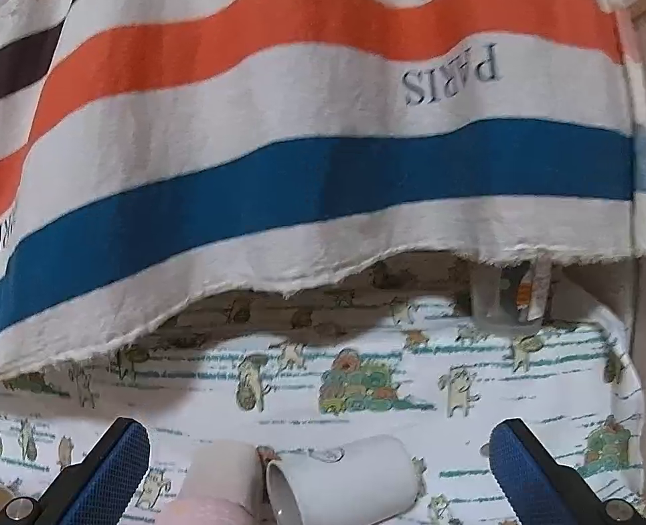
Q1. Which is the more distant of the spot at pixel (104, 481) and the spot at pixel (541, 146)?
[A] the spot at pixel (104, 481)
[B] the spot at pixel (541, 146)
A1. B

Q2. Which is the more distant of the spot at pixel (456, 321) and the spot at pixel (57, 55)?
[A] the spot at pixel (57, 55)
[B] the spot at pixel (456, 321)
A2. B

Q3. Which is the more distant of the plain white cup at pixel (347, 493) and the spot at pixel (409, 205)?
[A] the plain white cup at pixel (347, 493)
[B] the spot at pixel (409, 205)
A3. B

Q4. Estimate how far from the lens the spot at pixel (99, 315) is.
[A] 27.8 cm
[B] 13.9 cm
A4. A

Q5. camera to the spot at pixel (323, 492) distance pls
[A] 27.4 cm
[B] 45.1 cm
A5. A

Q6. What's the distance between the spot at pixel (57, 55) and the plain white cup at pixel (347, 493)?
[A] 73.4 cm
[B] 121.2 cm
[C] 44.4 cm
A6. C

